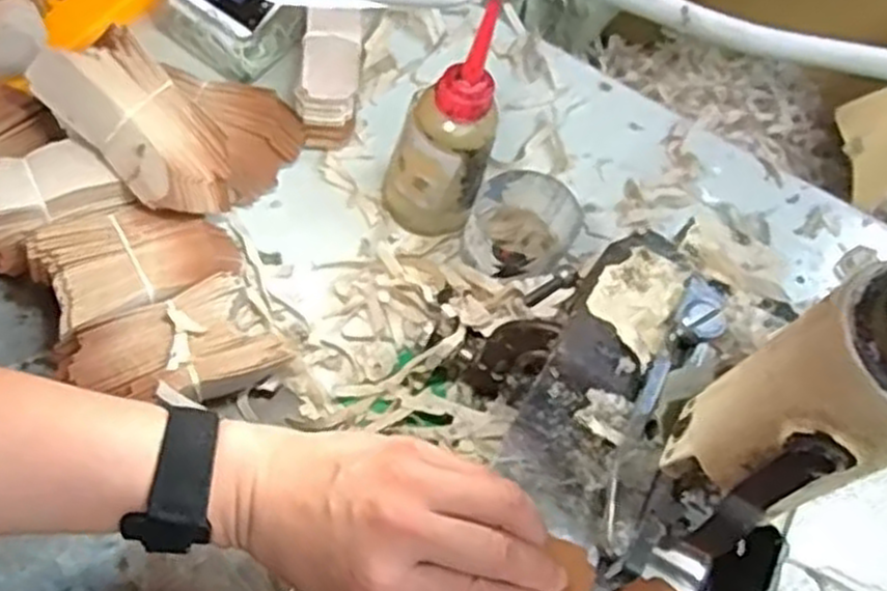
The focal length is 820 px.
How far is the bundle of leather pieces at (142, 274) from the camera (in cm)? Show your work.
Edge pixels: (59, 321), (239, 248)
True size ≈ 12.4 cm
Apparent size = √((239 - 59)² + (321 - 248)²) = 194 px
Distance = focal length · true size / apparent size = 820 · 12.4 / 194 = 52.4 cm
